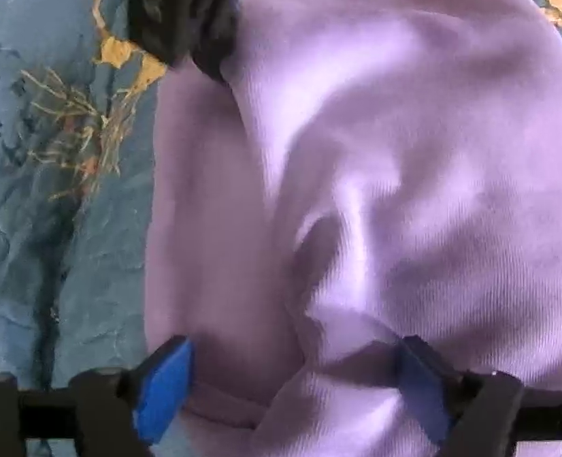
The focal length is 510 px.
[request] Depth estimate for the point at [173, 189], please.
[reply] 195 millimetres
[request] Camera distance of the lilac garment @ [405, 186]?
[reply] 171 millimetres
[request] how far away is the point at [533, 229] from the camera in this shot
[reply] 165 millimetres
